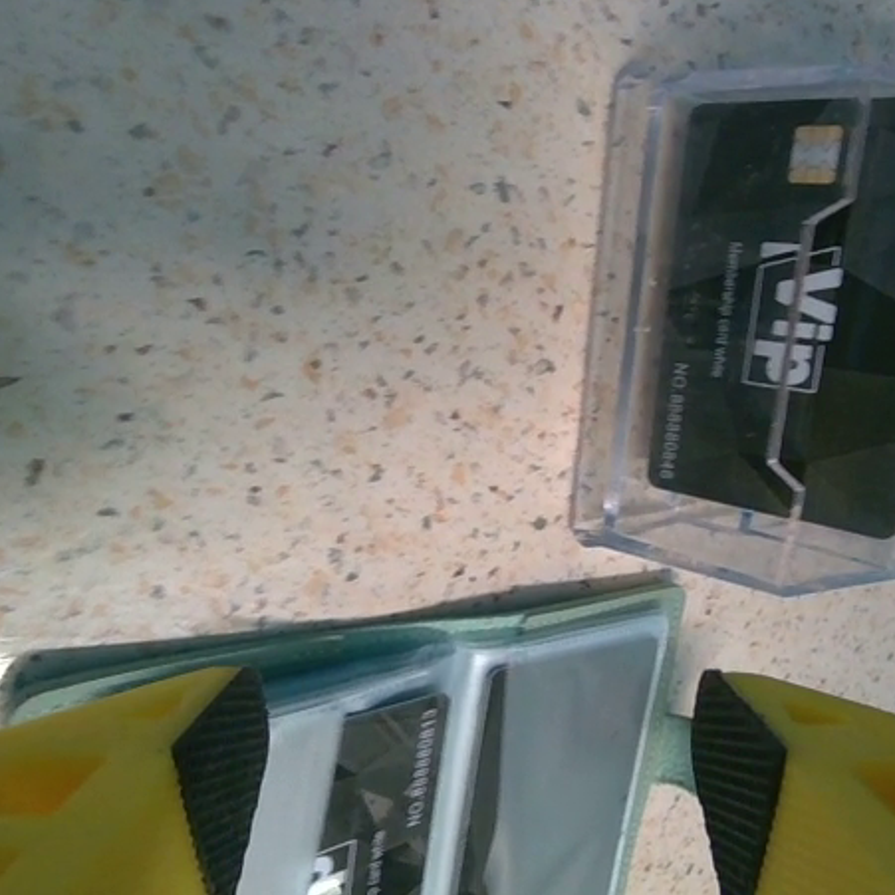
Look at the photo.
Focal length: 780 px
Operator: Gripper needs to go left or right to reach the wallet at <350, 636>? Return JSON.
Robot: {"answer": "left"}
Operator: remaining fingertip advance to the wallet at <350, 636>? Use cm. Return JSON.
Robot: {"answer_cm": 5.0}
